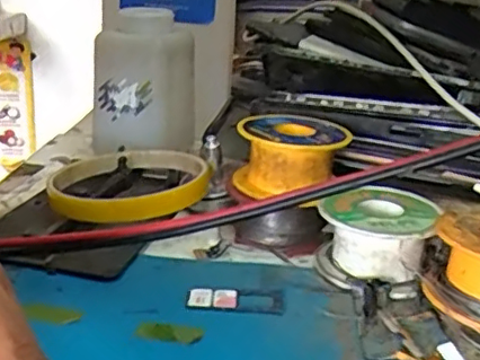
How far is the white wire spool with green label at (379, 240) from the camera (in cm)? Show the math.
Opposite edges: (318, 210), (441, 210)
Actual size: about 5.5 cm
Size in the image = 441 - 318 = 123 px
Focal length: about 640 px
Depth = focal length * actual size / size in the image = 640 * 5.5 / 123 = 28.6 cm
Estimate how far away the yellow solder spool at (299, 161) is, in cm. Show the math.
Opposite edges: (238, 133), (352, 133)
Actual size: about 5.6 cm
Size in the image = 352 - 238 = 114 px
Depth = focal length * actual size / size in the image = 640 * 5.6 / 114 = 31.4 cm
